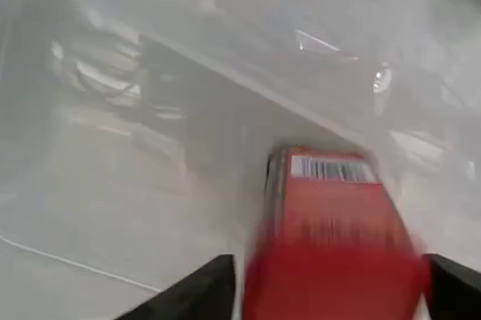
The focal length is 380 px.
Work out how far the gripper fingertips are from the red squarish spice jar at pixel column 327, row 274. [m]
0.016
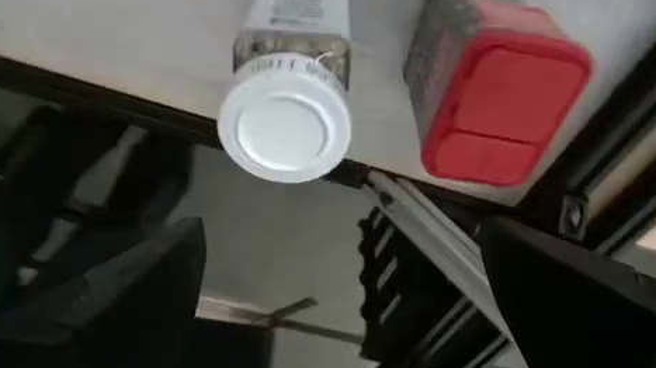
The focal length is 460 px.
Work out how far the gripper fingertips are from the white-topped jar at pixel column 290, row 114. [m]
0.054
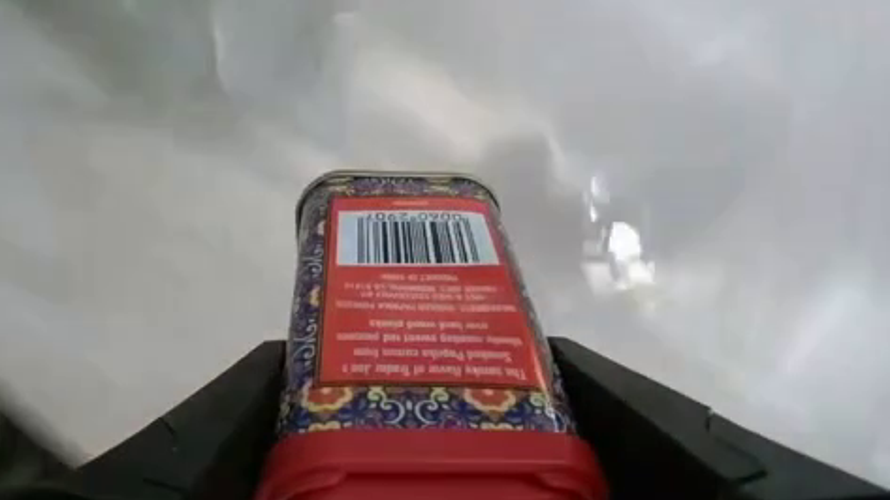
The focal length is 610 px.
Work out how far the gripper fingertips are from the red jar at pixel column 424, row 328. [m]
0.023
